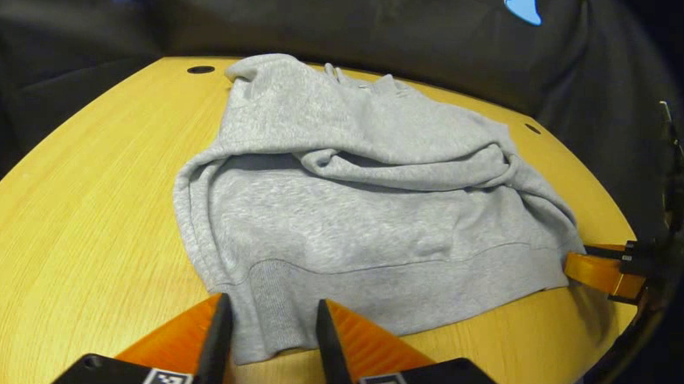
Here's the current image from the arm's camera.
> Looking at this photo, what's the depth of the yellow tabletop at x=68, y=239? Use a full sentence.
The yellow tabletop at x=68, y=239 sits 4.8 inches from the camera.
> What's the z-distance of the grey sweatshirt at x=364, y=222 from the camera? Use a full sentence.
The estimated depth of the grey sweatshirt at x=364, y=222 from the camera is 7.3 inches.
> Is the point at x=195, y=134 located more distant from the camera compared to the point at x=156, y=320? (yes/no)
Yes.
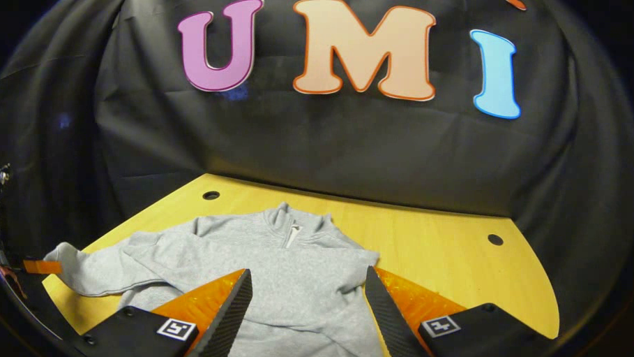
> Looking at this photo, what's the depth of the yellow worktop at x=455, y=257? Use a full sentence.
The yellow worktop at x=455, y=257 sits 16.9 inches from the camera.
> What's the z-distance of the point at x=154, y=174 from the camera? Use a full sentence.
The estimated depth of the point at x=154, y=174 from the camera is 26.7 inches.
